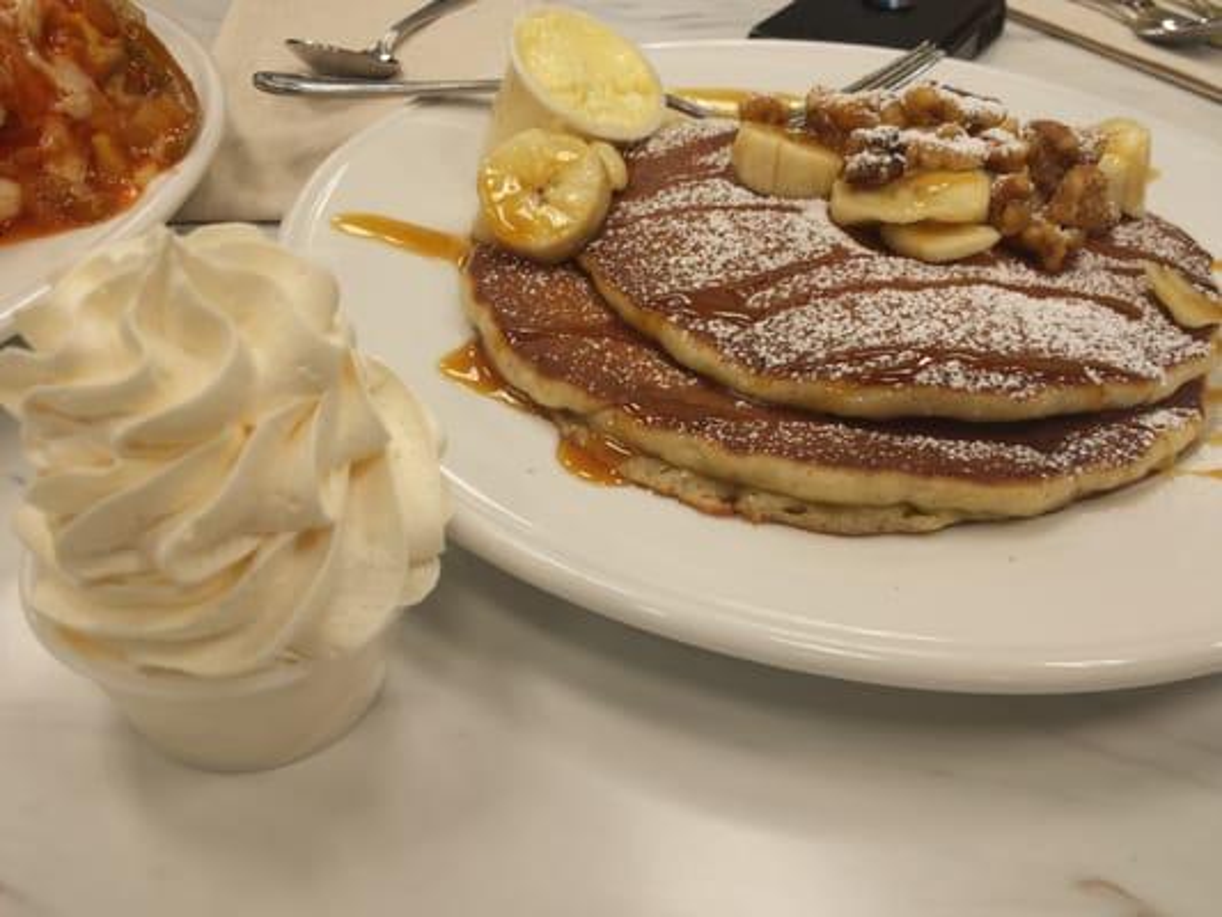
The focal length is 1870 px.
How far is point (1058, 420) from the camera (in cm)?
41.3
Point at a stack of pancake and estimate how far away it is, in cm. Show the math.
Position in the image: (844, 356)
Edge pixels: (473, 308), (1202, 404)
Apparent size = √((1202 - 473)² + (404 - 308)²) = 735 px
Actual size ≈ 16.3 cm
Distance from the camera = focal length · actual size / apparent size = 1870 · 16.3 / 735 = 41.5 cm
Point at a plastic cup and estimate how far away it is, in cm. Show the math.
Position in the image: (232, 702)
Edge pixels: (35, 633), (361, 716)
Apparent size = √((361 - 35)² + (716 - 633)²) = 336 px
Actual size ≈ 6.4 cm
Distance from the camera = focal length · actual size / apparent size = 1870 · 6.4 / 336 = 35.6 cm
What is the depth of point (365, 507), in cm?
34.9
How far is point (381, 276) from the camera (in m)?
0.453
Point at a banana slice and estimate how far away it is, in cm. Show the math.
Position in the image: (915, 200)
Edge pixels: (831, 207), (987, 193)
Apparent size = √((987 - 831)² + (207 - 193)²) = 157 px
Actual size ≈ 3.7 cm
Distance from the camera = focal length · actual size / apparent size = 1870 · 3.7 / 157 = 44.1 cm
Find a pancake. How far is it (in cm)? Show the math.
Position in the image: (787, 439)
Edge pixels: (491, 356), (1172, 459)
Apparent size = √((1172 - 491)² + (459 - 356)²) = 689 px
Actual size ≈ 14.9 cm
Distance from the camera = focal length · actual size / apparent size = 1870 · 14.9 / 689 = 40.4 cm
